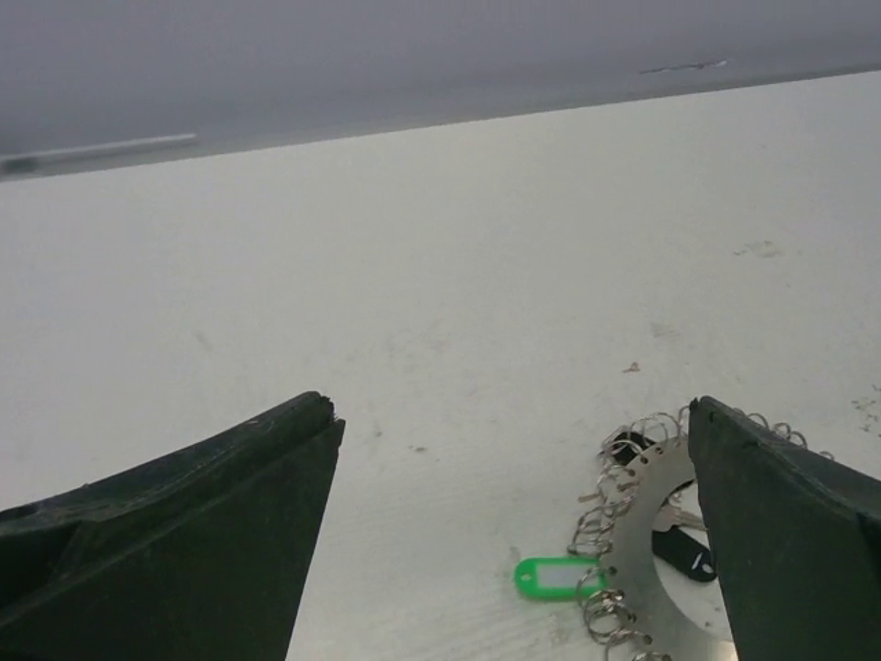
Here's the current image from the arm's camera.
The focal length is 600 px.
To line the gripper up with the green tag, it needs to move 1.4 cm right.
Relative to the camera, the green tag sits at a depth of 29.6 cm.
